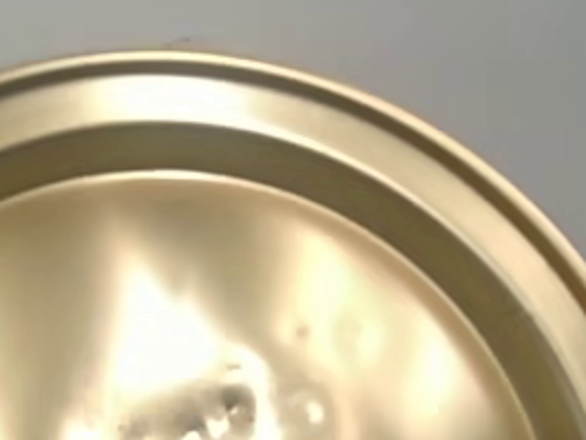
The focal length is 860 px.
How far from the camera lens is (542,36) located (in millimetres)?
302

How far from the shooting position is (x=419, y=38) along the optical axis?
0.294m

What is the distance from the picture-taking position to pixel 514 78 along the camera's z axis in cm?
30.5

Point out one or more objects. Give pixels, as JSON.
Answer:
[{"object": "lid", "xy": [158, 284]}]

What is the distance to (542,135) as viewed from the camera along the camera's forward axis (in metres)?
0.314

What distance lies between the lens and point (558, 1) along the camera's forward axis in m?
0.298
